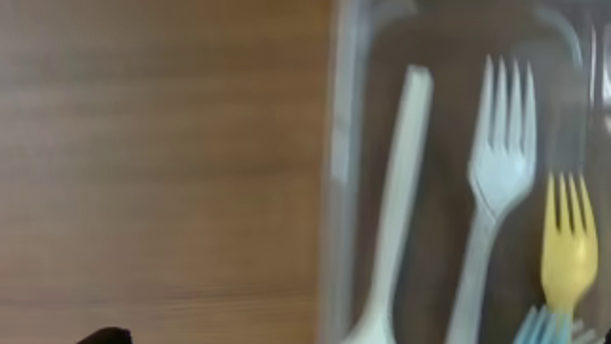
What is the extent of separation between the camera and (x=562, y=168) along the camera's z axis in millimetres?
262

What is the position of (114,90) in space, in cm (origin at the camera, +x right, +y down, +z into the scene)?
(-7.5, -3.3, 25.5)

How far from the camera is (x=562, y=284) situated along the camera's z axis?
0.848ft

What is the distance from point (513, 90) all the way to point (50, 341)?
0.219 m

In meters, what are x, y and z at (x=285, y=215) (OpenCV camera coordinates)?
(-0.007, 0.018, 0.263)

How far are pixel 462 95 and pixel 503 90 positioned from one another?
19 millimetres

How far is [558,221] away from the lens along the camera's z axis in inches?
10.26

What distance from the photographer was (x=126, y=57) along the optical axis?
254 millimetres

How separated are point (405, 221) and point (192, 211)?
0.292 feet

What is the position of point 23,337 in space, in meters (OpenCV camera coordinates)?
(-0.113, 0.066, 0.266)

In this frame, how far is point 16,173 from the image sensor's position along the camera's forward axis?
0.258 meters

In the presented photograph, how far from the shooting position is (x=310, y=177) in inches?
10.29

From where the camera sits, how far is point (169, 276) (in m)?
0.265

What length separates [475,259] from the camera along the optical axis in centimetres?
26.7

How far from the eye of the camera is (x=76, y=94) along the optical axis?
0.255m

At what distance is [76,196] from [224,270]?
2.61 inches

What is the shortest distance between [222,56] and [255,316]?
0.359 ft

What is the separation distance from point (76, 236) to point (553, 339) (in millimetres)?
209
